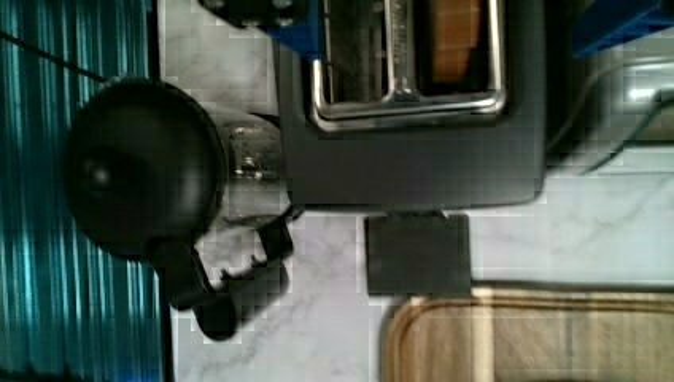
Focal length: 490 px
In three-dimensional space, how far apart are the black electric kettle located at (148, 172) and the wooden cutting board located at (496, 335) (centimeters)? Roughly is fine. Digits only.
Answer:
30
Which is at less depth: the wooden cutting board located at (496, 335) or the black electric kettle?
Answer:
black electric kettle
